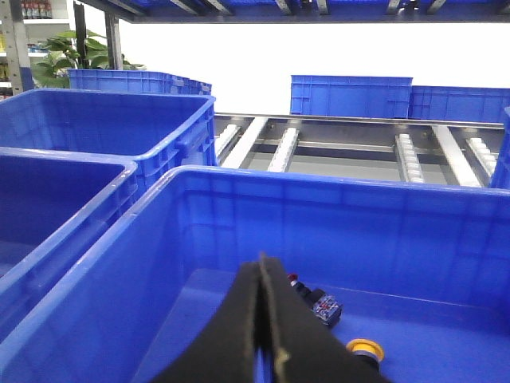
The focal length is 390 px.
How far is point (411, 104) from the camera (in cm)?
165.7
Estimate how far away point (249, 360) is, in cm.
6.8
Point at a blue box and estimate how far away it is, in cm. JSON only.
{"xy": [344, 96], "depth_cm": 143.3}
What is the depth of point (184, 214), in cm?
51.2
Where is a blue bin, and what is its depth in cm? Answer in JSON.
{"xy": [413, 258], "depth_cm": 47.7}
